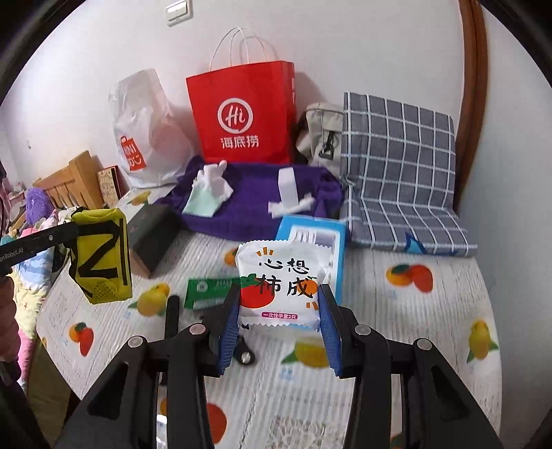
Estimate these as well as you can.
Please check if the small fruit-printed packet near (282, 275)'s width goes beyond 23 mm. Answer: Yes.
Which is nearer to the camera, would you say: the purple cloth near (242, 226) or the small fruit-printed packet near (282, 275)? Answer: small fruit-printed packet
